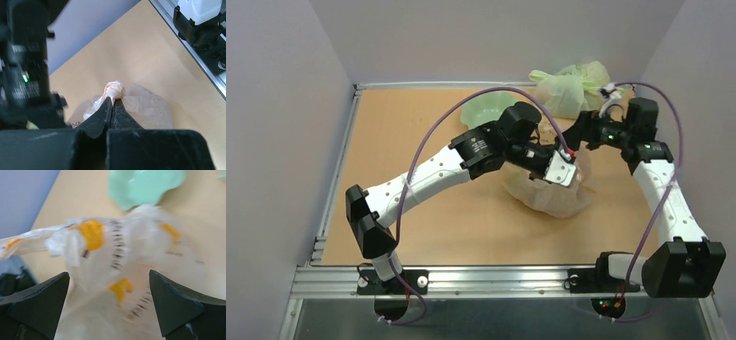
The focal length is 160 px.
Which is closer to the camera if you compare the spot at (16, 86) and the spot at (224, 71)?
spot at (16, 86)
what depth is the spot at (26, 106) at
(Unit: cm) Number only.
20.4
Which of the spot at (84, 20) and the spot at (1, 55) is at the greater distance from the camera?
spot at (84, 20)
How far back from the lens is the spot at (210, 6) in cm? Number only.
26.1
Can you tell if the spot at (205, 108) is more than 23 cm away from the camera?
Yes
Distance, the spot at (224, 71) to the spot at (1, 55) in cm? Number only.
45.0
